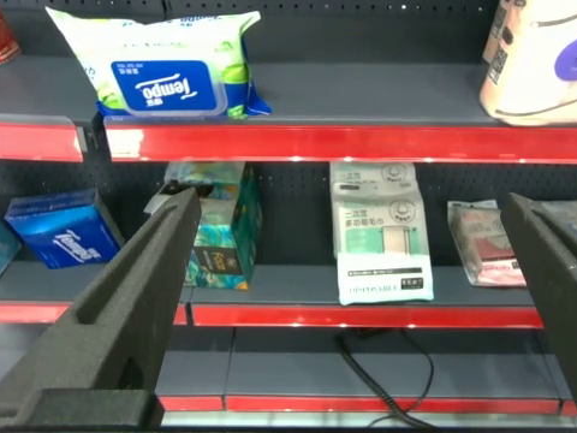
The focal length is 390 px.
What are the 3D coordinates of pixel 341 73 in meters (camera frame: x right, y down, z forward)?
(0.070, -0.183, 0.505)

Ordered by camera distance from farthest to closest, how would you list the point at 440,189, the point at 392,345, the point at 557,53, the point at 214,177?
the point at 392,345 → the point at 440,189 → the point at 214,177 → the point at 557,53

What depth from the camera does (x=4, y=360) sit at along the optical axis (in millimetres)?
1089

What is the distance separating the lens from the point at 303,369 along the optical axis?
3.293 feet

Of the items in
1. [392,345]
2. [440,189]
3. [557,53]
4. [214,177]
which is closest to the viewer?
[557,53]

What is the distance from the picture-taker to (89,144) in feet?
1.48

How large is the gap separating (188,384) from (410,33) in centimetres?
91.4

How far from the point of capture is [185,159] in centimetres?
45.1

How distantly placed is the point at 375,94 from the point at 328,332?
749 mm

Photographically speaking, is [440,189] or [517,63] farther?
[440,189]

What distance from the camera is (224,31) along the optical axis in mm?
378

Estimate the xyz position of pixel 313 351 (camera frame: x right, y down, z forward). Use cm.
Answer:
(6.8, 35.6, 102.9)

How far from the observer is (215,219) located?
2.026 feet

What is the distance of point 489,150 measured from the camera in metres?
0.42

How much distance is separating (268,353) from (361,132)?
764mm

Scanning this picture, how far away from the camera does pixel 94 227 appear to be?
736 millimetres

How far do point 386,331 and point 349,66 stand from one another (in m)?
0.77

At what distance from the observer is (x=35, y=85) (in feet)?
1.60

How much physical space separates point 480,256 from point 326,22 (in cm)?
50.7

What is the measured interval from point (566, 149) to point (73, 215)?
74.3 centimetres

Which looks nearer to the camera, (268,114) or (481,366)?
(268,114)

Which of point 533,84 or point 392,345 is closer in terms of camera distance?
point 533,84

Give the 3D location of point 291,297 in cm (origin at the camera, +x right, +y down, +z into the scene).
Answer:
(0.8, 15.0, 72.8)
